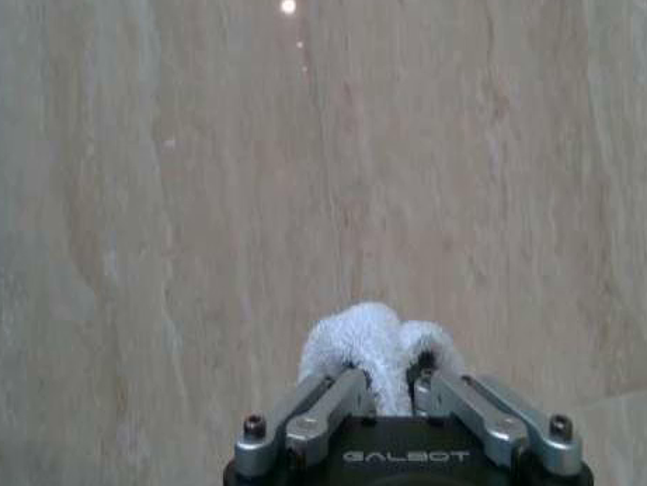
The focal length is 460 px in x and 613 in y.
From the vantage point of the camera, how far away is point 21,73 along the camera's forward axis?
37.0 cm

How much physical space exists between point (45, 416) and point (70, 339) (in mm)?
50

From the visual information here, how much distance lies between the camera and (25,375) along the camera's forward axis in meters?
0.382

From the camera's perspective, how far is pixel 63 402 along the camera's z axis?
38.0cm

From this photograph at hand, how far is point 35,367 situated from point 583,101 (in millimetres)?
473

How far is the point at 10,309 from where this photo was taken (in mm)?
381

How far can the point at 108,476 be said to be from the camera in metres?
0.379

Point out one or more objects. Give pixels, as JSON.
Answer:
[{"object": "terry cloth", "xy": [371, 356]}]

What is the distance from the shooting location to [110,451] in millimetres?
379

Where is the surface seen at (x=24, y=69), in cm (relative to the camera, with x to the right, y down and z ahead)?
(-23.0, -10.1, 37.0)

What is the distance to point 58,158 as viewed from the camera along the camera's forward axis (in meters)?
0.371

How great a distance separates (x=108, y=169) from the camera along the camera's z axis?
0.370 m

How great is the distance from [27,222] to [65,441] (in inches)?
5.18

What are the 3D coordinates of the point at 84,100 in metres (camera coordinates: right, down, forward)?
(-0.184, -0.083, 0.368)

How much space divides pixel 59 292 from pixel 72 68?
0.431 ft
